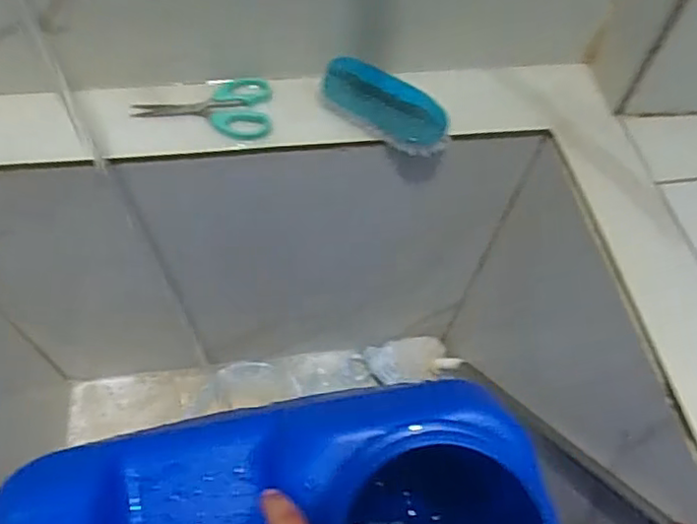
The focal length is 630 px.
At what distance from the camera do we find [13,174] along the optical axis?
542mm

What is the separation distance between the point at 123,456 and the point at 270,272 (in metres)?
0.405

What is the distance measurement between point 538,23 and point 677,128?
0.169 meters

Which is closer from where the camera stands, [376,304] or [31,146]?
[31,146]

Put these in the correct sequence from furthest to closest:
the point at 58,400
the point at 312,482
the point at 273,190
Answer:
the point at 58,400 → the point at 273,190 → the point at 312,482

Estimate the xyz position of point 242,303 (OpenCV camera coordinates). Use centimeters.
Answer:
(-13.1, 5.2, 77.6)

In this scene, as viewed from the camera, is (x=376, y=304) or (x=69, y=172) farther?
(x=376, y=304)

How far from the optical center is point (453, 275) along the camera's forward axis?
0.851 meters

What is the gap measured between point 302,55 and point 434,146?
14.7 centimetres

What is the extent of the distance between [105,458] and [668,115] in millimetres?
553

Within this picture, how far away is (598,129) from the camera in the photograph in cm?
57.6

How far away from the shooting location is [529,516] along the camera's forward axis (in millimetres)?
317

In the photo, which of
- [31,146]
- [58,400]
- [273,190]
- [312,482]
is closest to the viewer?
[312,482]

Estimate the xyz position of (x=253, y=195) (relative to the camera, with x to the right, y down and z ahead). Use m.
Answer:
(-0.107, -0.074, 0.702)

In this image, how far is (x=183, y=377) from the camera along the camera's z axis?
2.724ft

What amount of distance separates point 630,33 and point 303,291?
1.534 ft

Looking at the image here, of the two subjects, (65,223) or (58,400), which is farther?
(58,400)

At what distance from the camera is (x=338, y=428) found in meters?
0.359

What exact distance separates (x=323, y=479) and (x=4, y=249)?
1.387ft

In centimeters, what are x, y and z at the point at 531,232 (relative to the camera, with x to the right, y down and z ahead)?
(18.8, -3.0, 64.5)

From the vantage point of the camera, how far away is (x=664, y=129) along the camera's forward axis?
0.581 metres

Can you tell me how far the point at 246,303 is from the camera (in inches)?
30.69

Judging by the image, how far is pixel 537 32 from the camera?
2.037 ft
